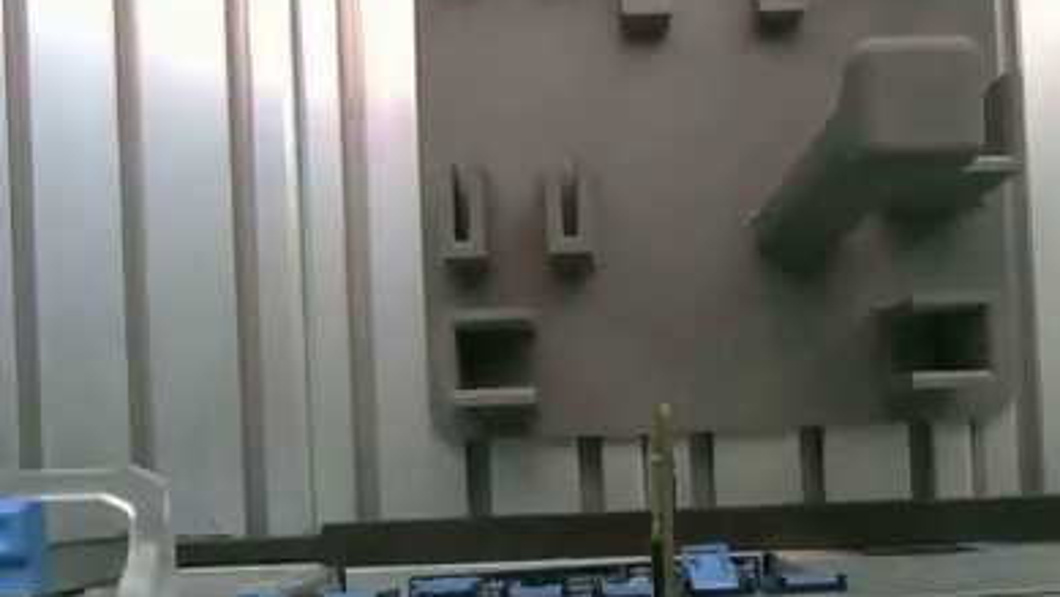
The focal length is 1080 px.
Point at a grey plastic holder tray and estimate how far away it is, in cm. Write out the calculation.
Position in the image: (720, 107)
Endpoints: (422, 129), (1015, 106)
Apparent size = √((1015 - 422)² + (129 - 106)²) = 593 px
Physical size ≈ 20.2 cm
Depth = focal length × physical size / apparent size = 1080 × 20.2 / 593 = 36.8 cm
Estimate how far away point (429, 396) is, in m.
0.383
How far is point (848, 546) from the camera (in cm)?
36.9
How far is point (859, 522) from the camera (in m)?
0.372
